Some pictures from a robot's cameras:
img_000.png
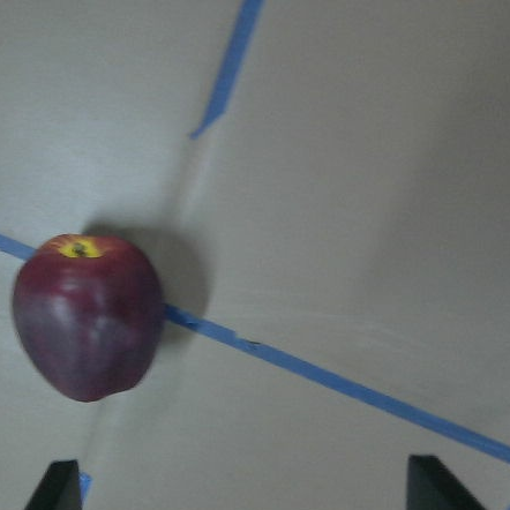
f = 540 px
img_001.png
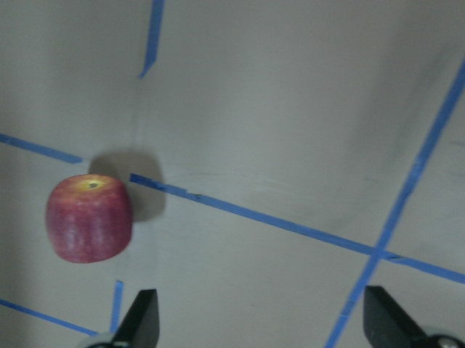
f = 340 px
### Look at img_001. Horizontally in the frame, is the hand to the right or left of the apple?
right

